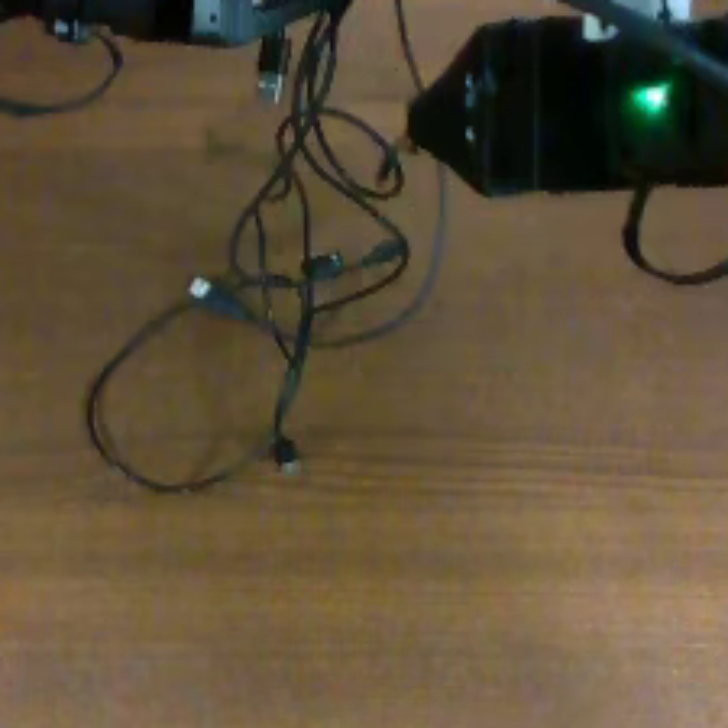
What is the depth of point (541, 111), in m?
0.562
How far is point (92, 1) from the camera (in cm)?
60.6
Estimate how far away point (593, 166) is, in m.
0.581
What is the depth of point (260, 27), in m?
0.639
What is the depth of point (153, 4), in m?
0.616
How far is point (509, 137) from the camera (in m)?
0.582
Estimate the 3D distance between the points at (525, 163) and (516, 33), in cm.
4.9
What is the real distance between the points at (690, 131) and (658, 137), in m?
0.012
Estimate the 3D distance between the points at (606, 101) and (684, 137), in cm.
3.6
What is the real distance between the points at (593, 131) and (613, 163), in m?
0.016
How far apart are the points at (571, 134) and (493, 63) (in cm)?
4.2
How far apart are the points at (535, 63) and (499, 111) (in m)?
0.026
